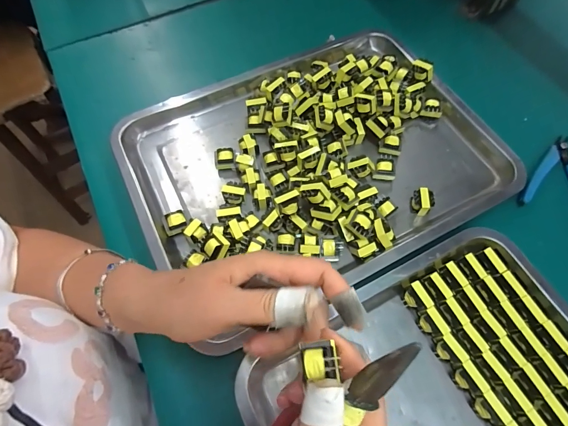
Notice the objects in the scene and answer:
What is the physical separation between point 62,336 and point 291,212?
202 millimetres

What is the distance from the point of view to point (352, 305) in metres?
0.20

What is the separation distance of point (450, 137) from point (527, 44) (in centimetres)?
22.5

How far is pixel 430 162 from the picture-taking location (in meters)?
0.39

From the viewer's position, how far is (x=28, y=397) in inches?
7.53

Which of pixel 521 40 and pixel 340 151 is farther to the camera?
pixel 521 40

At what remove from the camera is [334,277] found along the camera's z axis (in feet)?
0.69

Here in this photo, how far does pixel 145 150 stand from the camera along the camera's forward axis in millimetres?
391

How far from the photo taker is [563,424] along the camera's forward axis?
0.823 feet

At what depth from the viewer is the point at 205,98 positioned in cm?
41.4

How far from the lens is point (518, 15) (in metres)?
0.48

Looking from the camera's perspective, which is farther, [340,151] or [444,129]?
[444,129]

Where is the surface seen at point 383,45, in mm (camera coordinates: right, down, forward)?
(139, -235, 463)

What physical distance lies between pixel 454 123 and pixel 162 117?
1.183 feet

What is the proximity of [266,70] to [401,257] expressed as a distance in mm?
287

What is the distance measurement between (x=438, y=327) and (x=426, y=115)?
9.90 inches

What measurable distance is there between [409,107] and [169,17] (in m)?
0.38

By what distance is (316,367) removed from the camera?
17.3cm

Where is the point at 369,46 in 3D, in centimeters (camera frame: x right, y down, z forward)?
(11.9, -23.2, 46.0)

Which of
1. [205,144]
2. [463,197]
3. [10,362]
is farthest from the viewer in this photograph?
[205,144]

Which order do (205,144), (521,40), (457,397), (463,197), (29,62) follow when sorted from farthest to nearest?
(29,62) → (521,40) → (205,144) → (463,197) → (457,397)

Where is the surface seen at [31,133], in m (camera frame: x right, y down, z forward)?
(-0.933, -0.295, 1.244)

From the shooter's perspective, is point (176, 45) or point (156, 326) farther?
point (176, 45)
